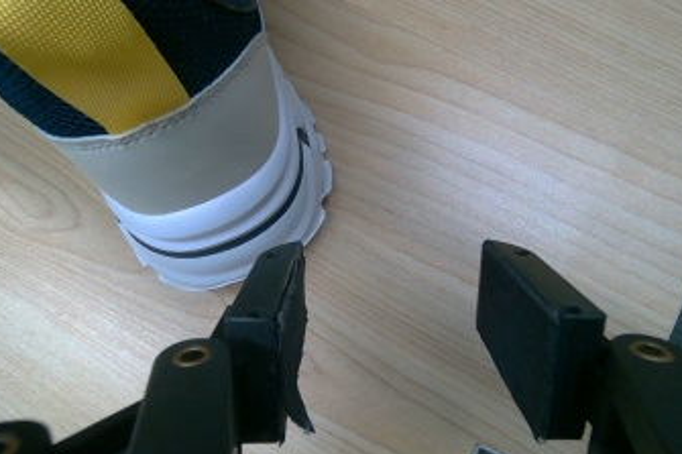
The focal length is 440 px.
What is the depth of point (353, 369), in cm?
16.2
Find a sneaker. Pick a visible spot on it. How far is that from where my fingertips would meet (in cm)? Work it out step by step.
Where the fingertips would meet: pixel (390, 269), depth: about 11.2 cm
Sneaker: pixel (145, 80), depth: about 8.9 cm
Ahead = object depth - fingertip depth = 8.9 - 11.2 = -2.3 cm
Right of the fingertips: about -5.1 cm
Down from the fingertips: about -4.0 cm
Total distance = sqrt(ahead^2 + right^2 + down^2) = sqrt((-2.3)^2 + (-5.1)^2 + (-4.0)^2) = 6.9 cm
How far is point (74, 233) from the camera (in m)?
0.18
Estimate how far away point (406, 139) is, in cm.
18.3
